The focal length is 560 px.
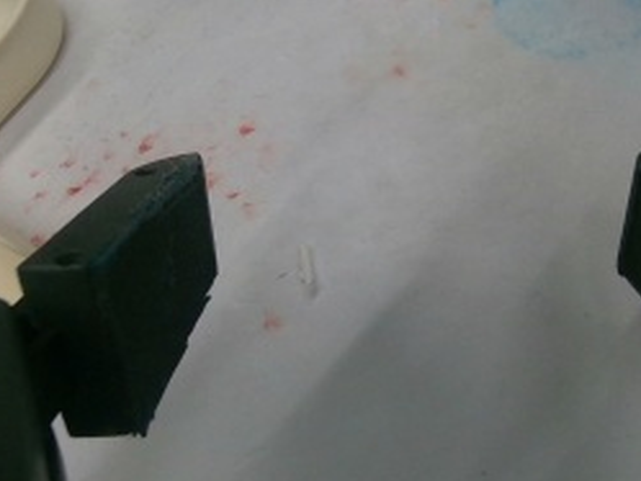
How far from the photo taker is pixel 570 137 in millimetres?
124

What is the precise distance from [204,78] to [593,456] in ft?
0.477

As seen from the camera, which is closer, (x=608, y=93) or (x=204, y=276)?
(x=204, y=276)

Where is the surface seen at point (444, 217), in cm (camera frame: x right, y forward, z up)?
(2.9, 12.7, 0.5)

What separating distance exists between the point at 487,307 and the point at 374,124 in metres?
0.058

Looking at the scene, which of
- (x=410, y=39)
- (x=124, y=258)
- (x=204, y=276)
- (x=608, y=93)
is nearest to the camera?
(x=124, y=258)

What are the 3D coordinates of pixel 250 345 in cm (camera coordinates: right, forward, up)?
(-1.5, 13.0, -2.4)

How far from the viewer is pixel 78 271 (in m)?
0.072

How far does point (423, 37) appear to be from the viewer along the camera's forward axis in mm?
152

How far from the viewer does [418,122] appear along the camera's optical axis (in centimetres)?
14.1

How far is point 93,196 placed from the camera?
0.169 metres

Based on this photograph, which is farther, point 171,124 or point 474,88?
point 171,124

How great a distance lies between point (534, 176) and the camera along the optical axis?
0.405 ft

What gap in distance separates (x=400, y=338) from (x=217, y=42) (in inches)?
4.53

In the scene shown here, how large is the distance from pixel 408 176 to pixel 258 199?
0.130 feet

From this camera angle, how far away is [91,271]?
7.2 cm

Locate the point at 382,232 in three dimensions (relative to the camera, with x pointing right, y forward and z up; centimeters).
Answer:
(1.5, 13.1, 0.2)

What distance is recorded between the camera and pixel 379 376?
0.384 ft

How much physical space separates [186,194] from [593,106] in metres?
0.095

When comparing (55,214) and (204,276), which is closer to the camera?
(204,276)

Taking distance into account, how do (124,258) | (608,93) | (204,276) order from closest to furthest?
(124,258) < (204,276) < (608,93)

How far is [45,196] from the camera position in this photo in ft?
0.575

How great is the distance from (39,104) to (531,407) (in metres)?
0.179
